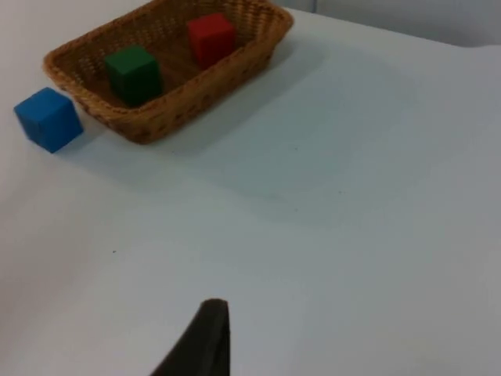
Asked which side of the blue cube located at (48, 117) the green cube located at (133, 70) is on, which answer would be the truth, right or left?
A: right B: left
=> A
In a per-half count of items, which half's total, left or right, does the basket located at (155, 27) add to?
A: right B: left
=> B
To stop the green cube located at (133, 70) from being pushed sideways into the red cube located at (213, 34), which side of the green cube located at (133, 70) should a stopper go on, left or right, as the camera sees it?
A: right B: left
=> A
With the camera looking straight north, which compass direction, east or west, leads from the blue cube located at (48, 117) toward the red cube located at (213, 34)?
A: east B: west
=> A
